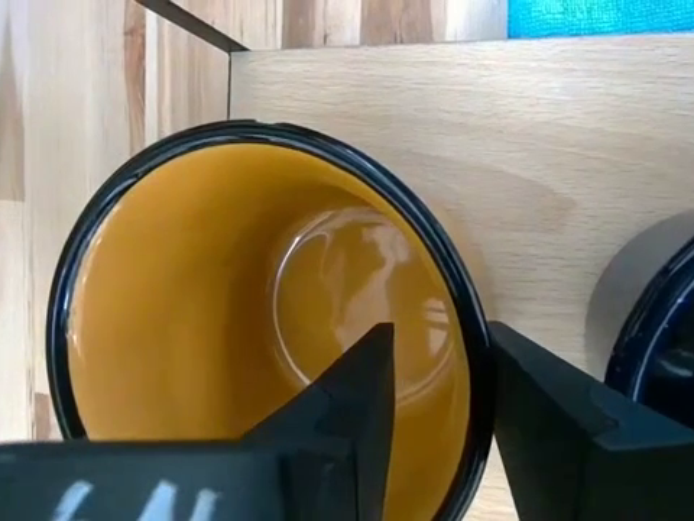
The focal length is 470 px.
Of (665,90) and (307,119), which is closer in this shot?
(665,90)

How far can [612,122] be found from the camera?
153mm

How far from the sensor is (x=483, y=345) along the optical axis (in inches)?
3.55

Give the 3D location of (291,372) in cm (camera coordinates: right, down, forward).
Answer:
(-1.8, 3.8, 16.3)

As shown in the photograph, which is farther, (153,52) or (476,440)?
(153,52)

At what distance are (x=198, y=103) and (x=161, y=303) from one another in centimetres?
16.9

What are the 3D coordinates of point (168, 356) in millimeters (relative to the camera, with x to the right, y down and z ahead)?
(-50, 27, 138)

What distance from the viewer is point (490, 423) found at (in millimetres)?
90

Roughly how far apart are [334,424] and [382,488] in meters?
0.030

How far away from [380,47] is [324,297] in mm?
101

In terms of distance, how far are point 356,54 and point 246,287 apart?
0.102 m

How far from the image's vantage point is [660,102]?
0.148 meters

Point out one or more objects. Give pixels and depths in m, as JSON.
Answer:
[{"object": "amber mug", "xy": [219, 291], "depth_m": 0.149}, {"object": "light-wood shelf", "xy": [506, 132], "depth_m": 0.166}]

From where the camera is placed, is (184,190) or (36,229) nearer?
(184,190)

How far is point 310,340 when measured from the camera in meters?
0.160

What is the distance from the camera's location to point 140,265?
0.127 meters

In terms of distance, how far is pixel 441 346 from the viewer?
145 mm

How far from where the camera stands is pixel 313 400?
6.9cm
